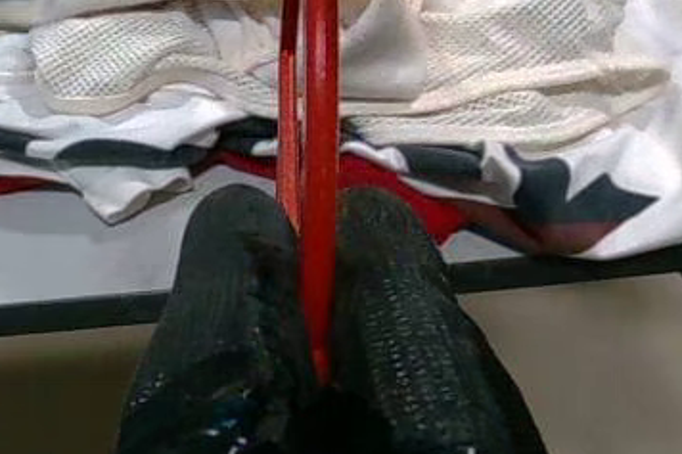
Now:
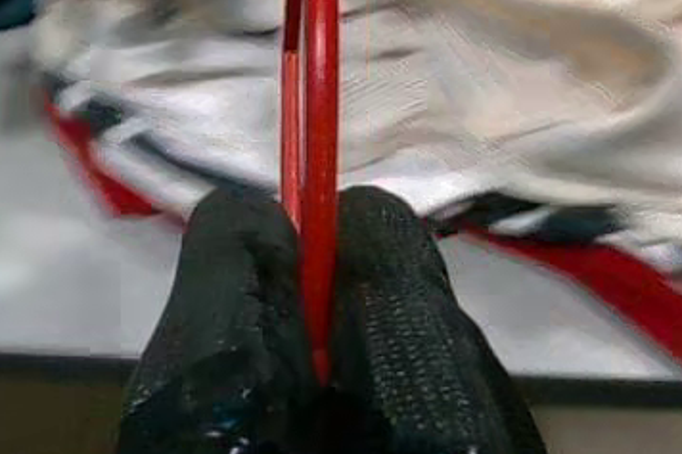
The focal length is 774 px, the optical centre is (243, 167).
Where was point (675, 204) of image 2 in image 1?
[400, 111]
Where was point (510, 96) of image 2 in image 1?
[256, 28]
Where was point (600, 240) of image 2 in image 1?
[342, 149]
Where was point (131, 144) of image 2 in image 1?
out of view
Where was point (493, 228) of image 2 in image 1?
[254, 151]
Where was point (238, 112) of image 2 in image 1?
out of view
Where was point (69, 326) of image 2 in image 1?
out of view
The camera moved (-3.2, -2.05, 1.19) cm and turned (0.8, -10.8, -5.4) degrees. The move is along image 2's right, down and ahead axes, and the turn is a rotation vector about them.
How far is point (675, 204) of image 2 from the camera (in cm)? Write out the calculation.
In image 1: (400, 111)
Lens distortion: small
Corrected for the turn = (400, 111) rotated by (-0.8, 10.8, 5.4) degrees = (564, 142)
Disparity in x = 564 - 675 = -111 px
Pixels from centre = 564 - 243 = 321 px
Depth = (focal length * move right - pixels from centre * move ahead) / disparity = (774 * (-3.2) - 321 * 1.19) / (-111) = (-2476.8 - 381.99) / (-111) = -2858.79 / (-111) = 25.8 cm
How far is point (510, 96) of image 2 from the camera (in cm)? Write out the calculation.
In image 1: (256, 28)
Lens distortion: small
Corrected for the turn = (256, 28) rotated by (-0.8, 10.8, 5.4) degrees = (417, 45)
Disparity in x = 417 - 510 = -93 px
Pixels from centre = 417 - 243 = 174 px
Depth = (focal length * move right - pixels from centre * move ahead) / disparity = (774 * (-3.2) - 174 * 1.19) / (-93) = (-2476.8 - 207.06) / (-93) = -2683.86 / (-93) = 28.9 cm
